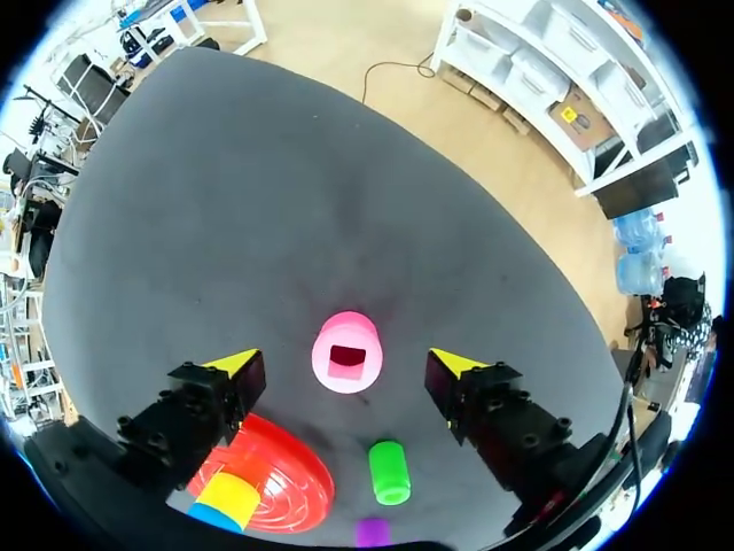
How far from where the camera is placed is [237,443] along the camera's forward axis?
13.2 centimetres

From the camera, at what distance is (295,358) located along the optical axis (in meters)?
0.160

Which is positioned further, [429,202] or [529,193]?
[529,193]

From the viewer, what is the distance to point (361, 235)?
16.5cm

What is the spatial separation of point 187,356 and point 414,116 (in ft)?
3.888

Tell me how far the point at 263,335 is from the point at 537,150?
4.712 feet

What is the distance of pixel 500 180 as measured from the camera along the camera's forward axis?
0.909m

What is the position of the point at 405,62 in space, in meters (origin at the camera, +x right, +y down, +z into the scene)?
(0.292, -1.151, 0.969)

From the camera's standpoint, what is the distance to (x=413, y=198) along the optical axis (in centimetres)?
16.7

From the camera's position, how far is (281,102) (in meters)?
0.175

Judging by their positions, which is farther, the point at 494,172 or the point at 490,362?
the point at 494,172

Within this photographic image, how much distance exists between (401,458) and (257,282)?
0.555ft

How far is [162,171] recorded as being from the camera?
0.173 m

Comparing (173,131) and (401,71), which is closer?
(173,131)

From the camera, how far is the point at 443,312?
0.526 feet

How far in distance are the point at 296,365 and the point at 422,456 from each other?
132 millimetres

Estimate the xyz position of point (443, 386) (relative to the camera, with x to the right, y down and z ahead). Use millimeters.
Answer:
(37, 49, 87)

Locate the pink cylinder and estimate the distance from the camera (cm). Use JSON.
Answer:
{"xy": [346, 354], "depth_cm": 11.3}
